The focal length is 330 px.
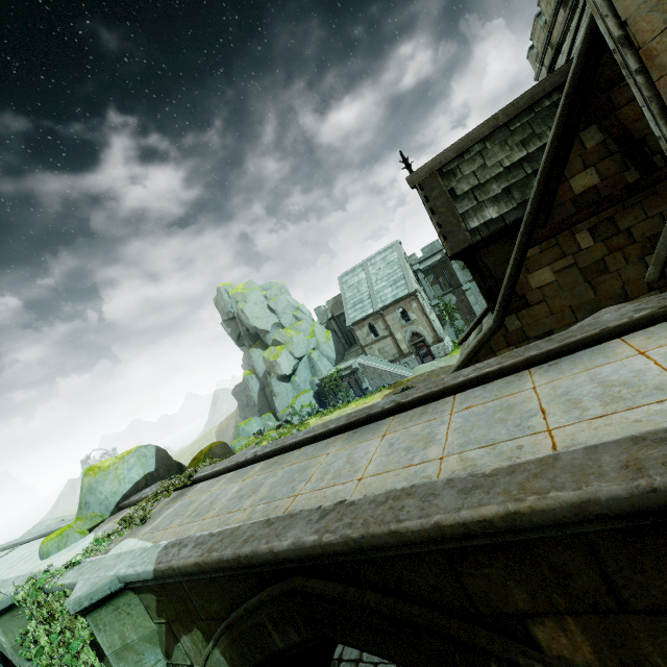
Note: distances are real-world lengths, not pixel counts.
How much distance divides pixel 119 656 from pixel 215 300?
50.2 meters

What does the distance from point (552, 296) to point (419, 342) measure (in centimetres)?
3043

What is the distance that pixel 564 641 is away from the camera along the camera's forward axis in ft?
9.44

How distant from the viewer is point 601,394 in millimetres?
3902

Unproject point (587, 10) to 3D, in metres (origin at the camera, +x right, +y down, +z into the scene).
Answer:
(7.19, -9.14, 9.45)

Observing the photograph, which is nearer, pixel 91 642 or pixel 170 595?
pixel 170 595

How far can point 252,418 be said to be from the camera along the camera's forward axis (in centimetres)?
3981

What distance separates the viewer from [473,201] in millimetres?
10148

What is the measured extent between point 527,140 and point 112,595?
1436cm

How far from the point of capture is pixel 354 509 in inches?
150

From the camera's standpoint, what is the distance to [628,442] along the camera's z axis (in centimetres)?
268

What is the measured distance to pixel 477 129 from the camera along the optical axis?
10297 millimetres

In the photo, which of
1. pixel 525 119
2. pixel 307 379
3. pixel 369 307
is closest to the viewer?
pixel 525 119

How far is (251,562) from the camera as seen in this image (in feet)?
13.6

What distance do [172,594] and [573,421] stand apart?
6407 millimetres

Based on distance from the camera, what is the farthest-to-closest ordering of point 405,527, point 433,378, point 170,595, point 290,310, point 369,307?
point 290,310 > point 369,307 > point 433,378 > point 170,595 > point 405,527

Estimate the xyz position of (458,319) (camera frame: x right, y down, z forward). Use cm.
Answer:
(1406, -159, 3766)

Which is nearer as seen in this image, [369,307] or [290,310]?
[369,307]

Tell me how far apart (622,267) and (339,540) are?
9365mm

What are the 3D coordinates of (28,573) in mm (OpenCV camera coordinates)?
(-8319, 6556, 9102)

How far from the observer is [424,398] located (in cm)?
642

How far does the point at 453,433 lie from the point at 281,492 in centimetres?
327

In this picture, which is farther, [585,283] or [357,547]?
[585,283]
